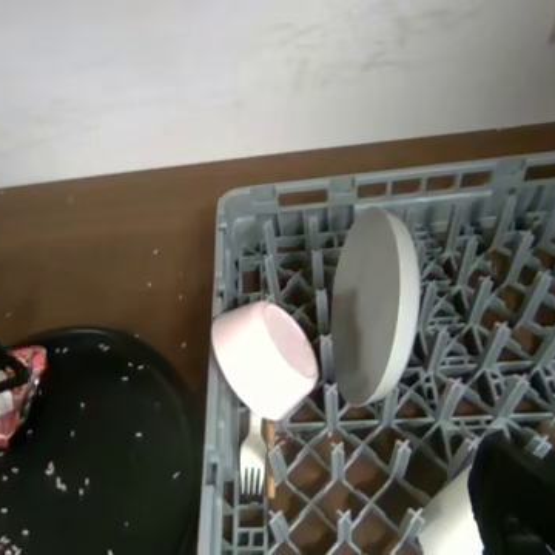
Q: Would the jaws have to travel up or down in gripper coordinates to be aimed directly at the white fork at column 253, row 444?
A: down
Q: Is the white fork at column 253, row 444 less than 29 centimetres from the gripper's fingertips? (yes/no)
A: no
